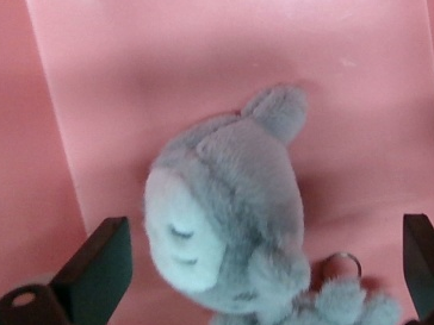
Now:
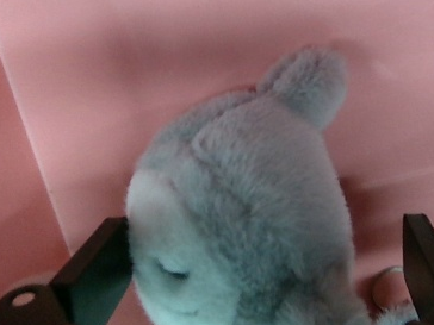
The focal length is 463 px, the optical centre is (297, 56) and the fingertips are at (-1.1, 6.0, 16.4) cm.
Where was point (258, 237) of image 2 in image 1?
[239, 209]
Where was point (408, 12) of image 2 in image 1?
[351, 59]
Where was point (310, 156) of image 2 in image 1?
[277, 160]
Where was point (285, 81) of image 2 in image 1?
[261, 109]
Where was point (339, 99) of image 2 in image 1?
[299, 122]
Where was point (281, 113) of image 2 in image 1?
[258, 131]
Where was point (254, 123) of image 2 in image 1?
[239, 136]
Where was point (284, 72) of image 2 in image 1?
[261, 102]
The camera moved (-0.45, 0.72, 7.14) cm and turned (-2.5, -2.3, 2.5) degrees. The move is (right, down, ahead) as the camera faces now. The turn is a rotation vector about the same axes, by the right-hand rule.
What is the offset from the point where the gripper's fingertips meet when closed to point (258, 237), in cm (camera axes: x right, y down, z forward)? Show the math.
Match in image 1: (239, 209)
Lens distortion: small
With the camera's turn undone = (239, 209) rotated by (2.5, 2.3, -2.5) degrees = (265, 188)
Shift in y = 188 - 237 = -49 px
Pixels from centre = 188 - 56 = 132 px
Depth = (focal length · move down - pixels from centre · move ahead) / shift = (463 · 0.72 - 132 · 7.14) / (-49) = (333.36 - 942.48) / (-49) = -609.12 / (-49) = 12.4 cm
Right of the camera = (x - centre x) · depth / focal length = (258 - 297) · 12.4 / 463 = -1.0 cm
Down from the camera = (y - centre y) · depth / focal length = (237 - 56) · 12.4 / 463 = 4.8 cm
Offset = (right, down, depth) - fingertips = (-1.0, 4.8, 12.4) - (-1.1, 6.0, 16.4) = (0.1, -1.2, -4.0) cm
Would closing now pinch that exact spot? maybe
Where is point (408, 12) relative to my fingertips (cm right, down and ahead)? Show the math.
Match in image 1: (351, 59)
Lens distortion: small
With the camera's turn undone = (351, 59) rotated by (2.5, 2.3, -2.5) degrees = (370, 36)
Shift in x = 370 - 408 = -38 px
Pixels from centre = 370 - 297 = 73 px
Depth = (focal length · move right - pixels from centre · move ahead) / shift = (463 · (-0.45) - 73 · 7.14) / (-38) = (-208.35 - 521.22) / (-38) = -729.57 / (-38) = 19.2 cm
Right of the camera = (x - centre x) · depth / focal length = (408 - 297) · 19.2 / 463 = 4.6 cm
Down from the camera = (y - centre y) · depth / focal length = (12 - 56) · 19.2 / 463 = -1.8 cm
Offset = (right, down, depth) - fingertips = (4.6, -1.8, 19.2) - (-1.1, 6.0, 16.4) = (5.7, -7.8, 2.8) cm
Would closing now pinch that exact spot? no
